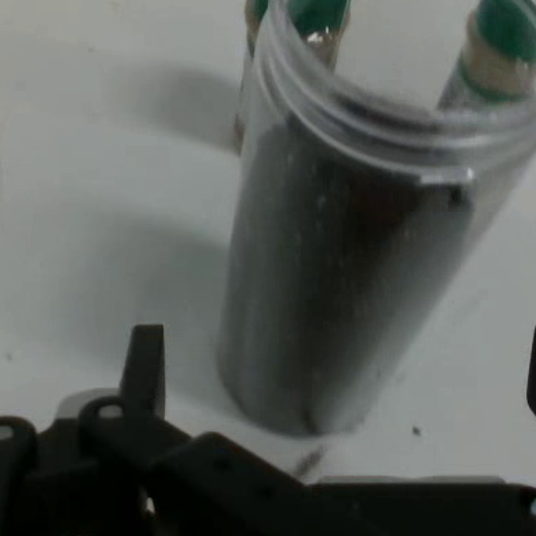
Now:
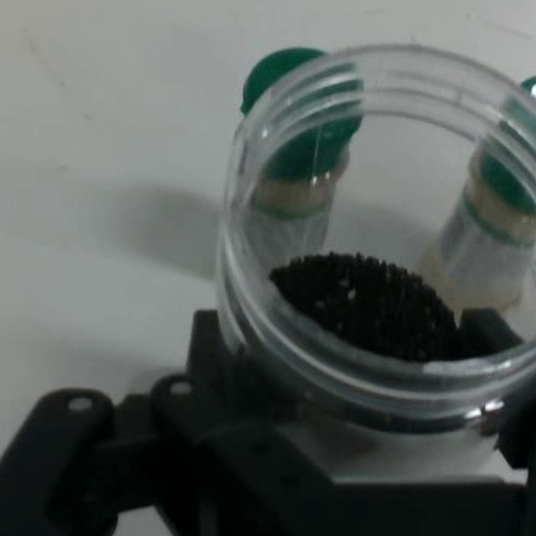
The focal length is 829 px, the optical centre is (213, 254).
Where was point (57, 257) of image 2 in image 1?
[86, 129]
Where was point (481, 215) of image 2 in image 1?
[474, 77]
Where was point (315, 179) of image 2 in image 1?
[318, 37]
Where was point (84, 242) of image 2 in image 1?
[111, 116]
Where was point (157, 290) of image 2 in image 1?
[177, 159]
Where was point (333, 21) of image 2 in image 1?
out of view
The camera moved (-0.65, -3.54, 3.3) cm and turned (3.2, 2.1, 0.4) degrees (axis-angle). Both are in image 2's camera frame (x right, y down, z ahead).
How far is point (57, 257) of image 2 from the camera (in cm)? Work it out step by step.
Same point in image 1: (86, 129)
Lens distortion: small
Without the rotation = (86, 129) rotated by (-3.2, -2.1, -0.4) degrees = (55, 176)
Disparity in y = 176 − 257 = -81 px
Pixels from centre = 176 − 254 = -78 px
Depth = (focal length × move down − pixels from centre × move ahead) / disparity = (829 × (-3.54) − (-78) × 3.3) / (-81) = (-2934.66 − (-257.4)) / (-81) = -2677.26 / (-81) = 33.1 cm
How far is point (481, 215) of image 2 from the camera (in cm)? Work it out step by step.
Same point in image 1: (474, 77)
Lens distortion: small
Without the rotation = (474, 77) rotated by (-3.2, -2.1, -0.4) degrees = (437, 125)
Disparity in y = 125 − 215 = -90 px
Pixels from centre = 125 − 254 = -129 px
Depth = (focal length × move down − pixels from centre × move ahead) / disparity = (829 × (-3.54) − (-129) × 3.3) / (-90) = (-2934.66 − (-425.7)) / (-90) = -2508.96 / (-90) = 27.9 cm
